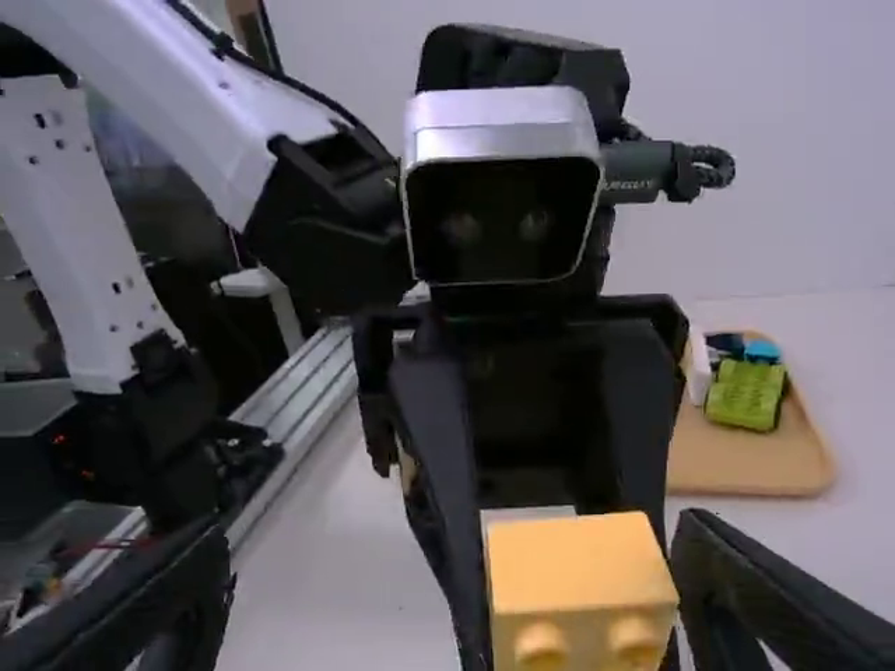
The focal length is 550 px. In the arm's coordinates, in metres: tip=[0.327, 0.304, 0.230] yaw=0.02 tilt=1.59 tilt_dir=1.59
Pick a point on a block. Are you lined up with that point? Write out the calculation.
Block: pixel (582, 587)
Going straight down, the gripper lands at: (475, 638)
Error right in the image ≈ 0.021 m
Error up in the image ≈ -0.005 m (measured in the arm's xy plane; from this camera angle, the point appears above the landing spot)
Image right, in the arm's axes = (cos(yaw), sin(yaw)) = (cos(0.02), sin(0.02)) = (1.000, 0.020)
Image up, in the arm's axes = (-sin(yaw), cos(yaw)) = (-0.020, 1.000)
Move = error right × image right + error up × image up = 0.021 × (1.000, 0.020) + (-0.005) × (-0.020, 1.000) = (0.021, -0.005) m
Target = tip + move = (0.327, 0.304) + (0.021, -0.005) = (0.348, 0.299) m
Distance to move = √(0.021² + (-0.005)²) = 0.022 m
Lined up (within 0.02 m)? 0.022 ≥ 0.02, so no
